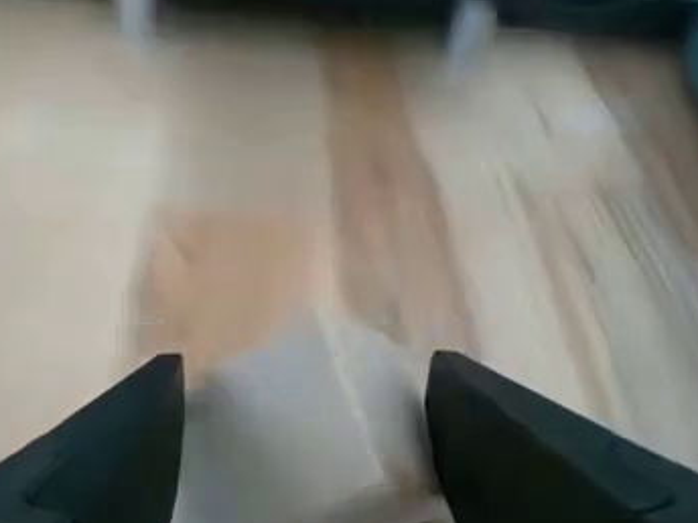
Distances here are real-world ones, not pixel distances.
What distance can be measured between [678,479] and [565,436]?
0.039ft

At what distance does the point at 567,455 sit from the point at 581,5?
0.610 ft

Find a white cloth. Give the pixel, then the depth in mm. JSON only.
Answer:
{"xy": [287, 434], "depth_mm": 110}

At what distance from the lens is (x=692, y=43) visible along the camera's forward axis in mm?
224

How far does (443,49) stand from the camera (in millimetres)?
215

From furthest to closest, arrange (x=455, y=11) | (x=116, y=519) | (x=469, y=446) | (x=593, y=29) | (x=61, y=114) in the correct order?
1. (x=593, y=29)
2. (x=455, y=11)
3. (x=61, y=114)
4. (x=469, y=446)
5. (x=116, y=519)

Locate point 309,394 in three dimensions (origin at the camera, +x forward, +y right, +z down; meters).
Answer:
(0.112, -0.007, 0.023)

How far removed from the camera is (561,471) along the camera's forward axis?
0.073 meters

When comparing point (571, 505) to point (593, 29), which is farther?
point (593, 29)

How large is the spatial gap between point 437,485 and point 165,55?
14.5 cm

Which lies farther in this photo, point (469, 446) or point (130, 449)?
point (469, 446)

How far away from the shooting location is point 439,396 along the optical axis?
0.104 metres

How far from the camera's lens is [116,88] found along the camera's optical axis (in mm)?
176

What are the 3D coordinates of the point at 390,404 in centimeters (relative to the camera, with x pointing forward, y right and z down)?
(11.3, 0.7, 2.4)

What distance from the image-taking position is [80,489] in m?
0.059

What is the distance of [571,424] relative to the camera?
0.082 m

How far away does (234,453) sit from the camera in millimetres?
113

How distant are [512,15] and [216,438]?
169mm
